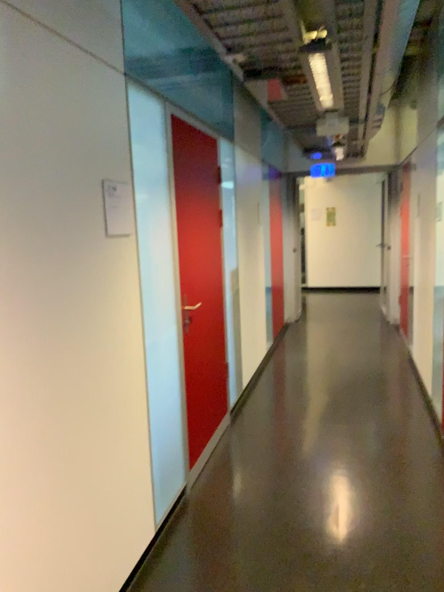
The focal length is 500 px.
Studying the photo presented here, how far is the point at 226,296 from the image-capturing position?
12.3 ft

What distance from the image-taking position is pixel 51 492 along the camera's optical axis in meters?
1.55

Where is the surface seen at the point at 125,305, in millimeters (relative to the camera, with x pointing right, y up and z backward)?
(-400, -66, -2066)

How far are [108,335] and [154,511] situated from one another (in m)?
1.01

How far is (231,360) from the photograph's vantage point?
3873 millimetres

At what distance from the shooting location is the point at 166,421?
8.41 ft

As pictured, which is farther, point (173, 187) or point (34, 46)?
point (173, 187)

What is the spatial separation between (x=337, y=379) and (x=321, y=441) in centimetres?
137

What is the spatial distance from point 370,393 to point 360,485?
1.55m

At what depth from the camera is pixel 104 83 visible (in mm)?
1901

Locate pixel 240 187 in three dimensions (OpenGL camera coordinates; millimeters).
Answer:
(163, 853, -4141)

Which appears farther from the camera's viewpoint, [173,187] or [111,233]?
[173,187]

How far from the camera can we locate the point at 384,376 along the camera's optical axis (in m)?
4.68

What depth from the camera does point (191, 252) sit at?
294 cm

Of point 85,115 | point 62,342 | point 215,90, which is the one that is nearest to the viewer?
point 62,342

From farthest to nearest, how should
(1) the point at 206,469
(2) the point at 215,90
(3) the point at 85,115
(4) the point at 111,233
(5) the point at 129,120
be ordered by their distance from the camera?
(2) the point at 215,90 > (1) the point at 206,469 > (5) the point at 129,120 > (4) the point at 111,233 > (3) the point at 85,115

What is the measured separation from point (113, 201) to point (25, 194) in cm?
56

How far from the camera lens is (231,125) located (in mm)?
3920

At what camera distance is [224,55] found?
2.38 meters

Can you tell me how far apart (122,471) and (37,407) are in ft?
2.31

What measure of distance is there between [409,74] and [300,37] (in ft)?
9.31

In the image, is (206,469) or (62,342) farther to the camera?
(206,469)

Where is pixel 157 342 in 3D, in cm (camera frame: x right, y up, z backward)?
(-31, -26, -245)
